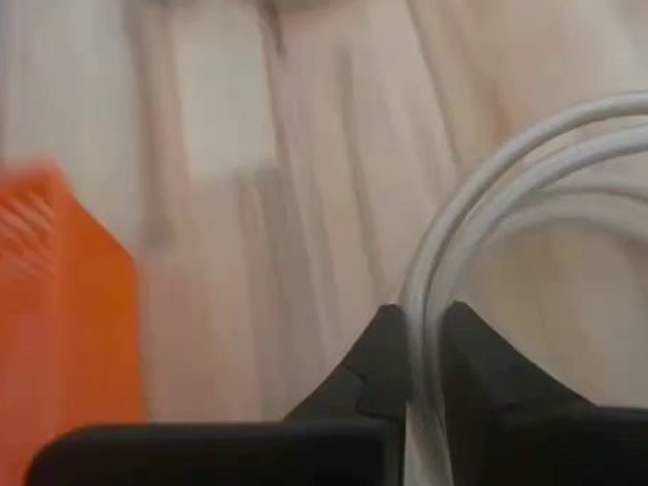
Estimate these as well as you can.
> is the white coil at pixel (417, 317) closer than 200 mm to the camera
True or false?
true
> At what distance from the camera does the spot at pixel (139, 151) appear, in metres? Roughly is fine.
0.22
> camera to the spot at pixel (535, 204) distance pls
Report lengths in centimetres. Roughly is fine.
17
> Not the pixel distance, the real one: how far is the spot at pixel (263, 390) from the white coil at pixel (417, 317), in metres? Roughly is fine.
0.10
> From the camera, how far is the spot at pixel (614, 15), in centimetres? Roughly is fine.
19
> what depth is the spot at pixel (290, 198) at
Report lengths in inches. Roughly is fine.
8
